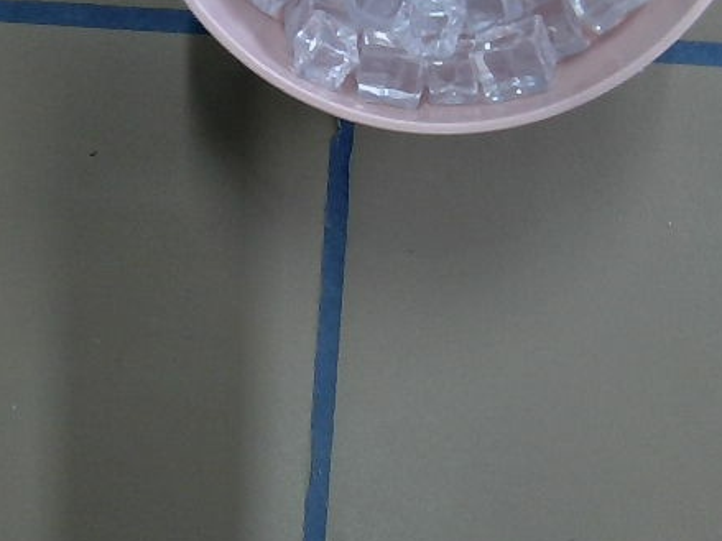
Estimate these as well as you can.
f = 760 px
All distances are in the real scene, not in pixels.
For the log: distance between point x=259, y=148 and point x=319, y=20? 7.9cm
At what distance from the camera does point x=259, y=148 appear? 33.5cm
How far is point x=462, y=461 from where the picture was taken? 35.0cm
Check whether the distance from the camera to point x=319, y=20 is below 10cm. no
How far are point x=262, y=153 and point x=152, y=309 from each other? 8.7cm
